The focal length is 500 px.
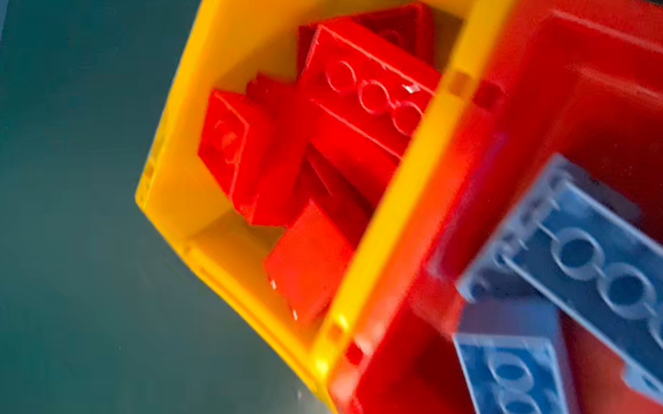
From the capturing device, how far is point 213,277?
25.4 centimetres

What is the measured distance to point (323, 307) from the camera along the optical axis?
0.194 metres

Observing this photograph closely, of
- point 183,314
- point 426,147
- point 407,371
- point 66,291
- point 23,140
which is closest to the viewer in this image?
point 426,147

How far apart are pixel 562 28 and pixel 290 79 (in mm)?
128

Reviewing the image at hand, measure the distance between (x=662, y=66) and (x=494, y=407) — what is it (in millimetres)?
117

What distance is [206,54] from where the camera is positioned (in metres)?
0.202

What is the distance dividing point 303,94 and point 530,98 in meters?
0.095

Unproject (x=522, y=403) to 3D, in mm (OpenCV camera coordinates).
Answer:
(64, 63, 183)

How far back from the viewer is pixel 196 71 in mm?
204

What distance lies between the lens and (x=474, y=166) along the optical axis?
0.495 ft

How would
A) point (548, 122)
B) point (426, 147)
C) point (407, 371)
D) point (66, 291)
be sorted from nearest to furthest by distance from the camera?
1. point (426, 147)
2. point (548, 122)
3. point (407, 371)
4. point (66, 291)

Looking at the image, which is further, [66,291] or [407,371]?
[66,291]

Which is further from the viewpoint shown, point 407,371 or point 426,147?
point 407,371

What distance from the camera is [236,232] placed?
268 mm

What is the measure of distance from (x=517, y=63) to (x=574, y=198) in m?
0.052

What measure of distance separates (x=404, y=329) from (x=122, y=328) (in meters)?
0.249

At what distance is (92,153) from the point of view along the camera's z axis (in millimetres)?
364

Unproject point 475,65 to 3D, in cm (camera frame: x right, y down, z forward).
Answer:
(4.2, -3.9, 14.9)

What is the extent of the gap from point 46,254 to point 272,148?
0.952ft

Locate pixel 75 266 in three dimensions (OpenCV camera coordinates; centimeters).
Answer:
(-20.4, 4.3, 38.0)

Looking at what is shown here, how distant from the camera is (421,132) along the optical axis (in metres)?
0.159

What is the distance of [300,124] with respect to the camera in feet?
0.728

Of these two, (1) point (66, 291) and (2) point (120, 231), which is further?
(1) point (66, 291)
